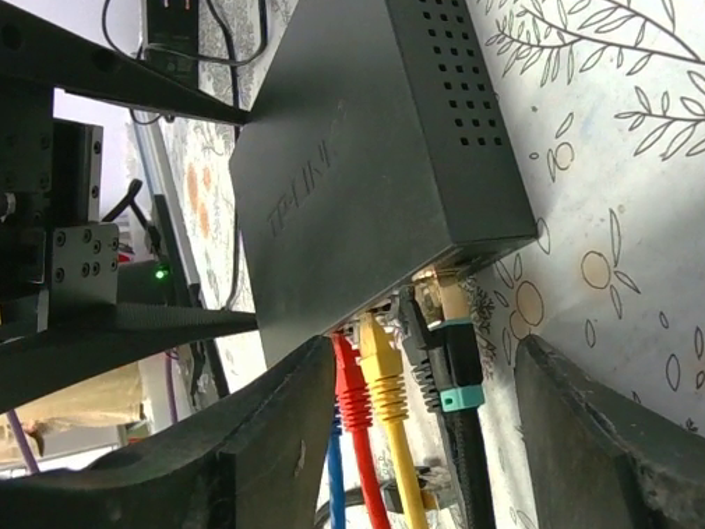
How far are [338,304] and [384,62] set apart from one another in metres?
0.076

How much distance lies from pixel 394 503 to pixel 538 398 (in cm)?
10.6

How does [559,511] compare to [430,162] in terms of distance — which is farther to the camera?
[430,162]

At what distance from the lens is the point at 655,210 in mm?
110

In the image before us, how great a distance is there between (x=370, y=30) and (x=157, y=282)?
0.466 meters

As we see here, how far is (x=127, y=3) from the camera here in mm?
634

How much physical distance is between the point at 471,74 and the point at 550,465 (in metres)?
0.095

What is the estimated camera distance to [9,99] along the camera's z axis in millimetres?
224

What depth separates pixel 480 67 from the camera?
0.495 ft

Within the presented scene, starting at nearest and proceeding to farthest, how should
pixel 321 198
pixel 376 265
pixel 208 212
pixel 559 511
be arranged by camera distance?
pixel 559 511 → pixel 376 265 → pixel 321 198 → pixel 208 212

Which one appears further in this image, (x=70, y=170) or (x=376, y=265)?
(x=70, y=170)

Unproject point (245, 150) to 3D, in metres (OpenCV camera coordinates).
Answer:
(-0.045, -0.049, 0.268)

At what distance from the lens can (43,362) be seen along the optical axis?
23.0 cm

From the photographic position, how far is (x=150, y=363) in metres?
0.932

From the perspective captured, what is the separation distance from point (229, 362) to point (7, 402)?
0.241m

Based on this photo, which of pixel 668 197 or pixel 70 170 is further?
pixel 70 170

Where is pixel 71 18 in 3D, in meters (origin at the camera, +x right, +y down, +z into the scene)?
(-0.289, -0.256, 0.670)

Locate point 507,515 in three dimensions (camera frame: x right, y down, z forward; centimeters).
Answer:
(4.4, 7.1, 16.5)

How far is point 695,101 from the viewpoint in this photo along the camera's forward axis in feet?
0.327

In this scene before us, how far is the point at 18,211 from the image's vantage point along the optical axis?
0.259 meters

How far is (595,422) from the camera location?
0.083 m

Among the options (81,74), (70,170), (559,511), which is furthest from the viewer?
(70,170)

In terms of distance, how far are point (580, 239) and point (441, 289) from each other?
0.039m
